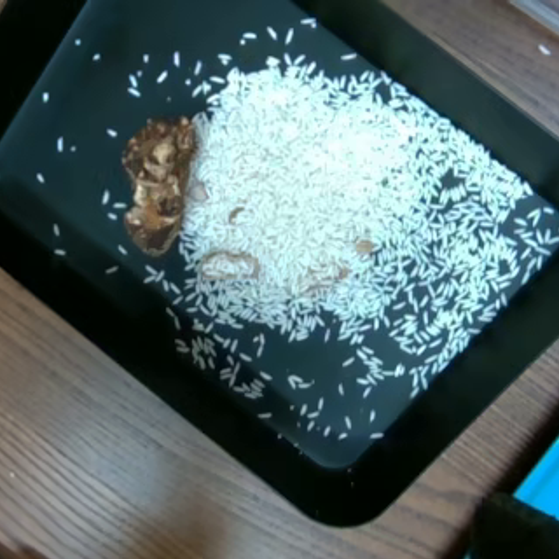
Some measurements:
1. The brown food scrap at [161, 147] width?
2.5 centimetres
2. How big is the brown food scrap at [161, 147] along its longest side?
6.0 centimetres
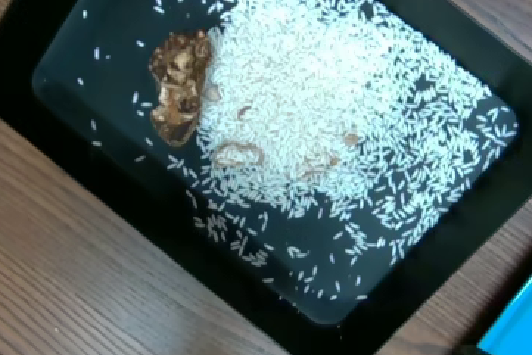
3. The small brown food scrap at [182, 55] width?
2.6 centimetres
4. How big is the small brown food scrap at [182, 55] along its longest side?
5.9 centimetres
